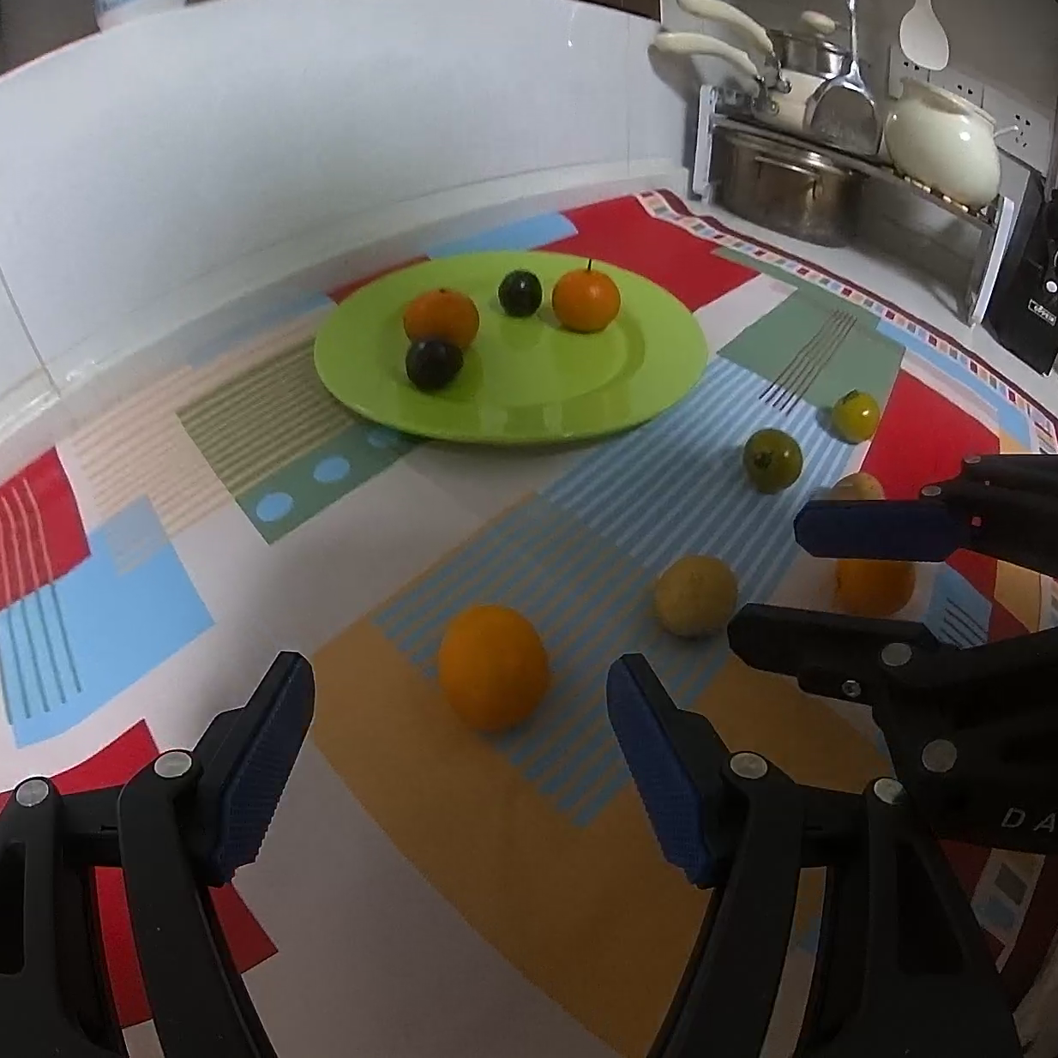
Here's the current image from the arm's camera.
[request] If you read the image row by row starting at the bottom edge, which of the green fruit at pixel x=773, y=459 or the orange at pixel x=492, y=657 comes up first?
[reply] the orange
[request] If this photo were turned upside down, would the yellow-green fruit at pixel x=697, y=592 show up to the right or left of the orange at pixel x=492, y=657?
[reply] left
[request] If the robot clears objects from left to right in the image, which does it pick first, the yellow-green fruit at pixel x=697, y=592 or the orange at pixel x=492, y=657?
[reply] the orange
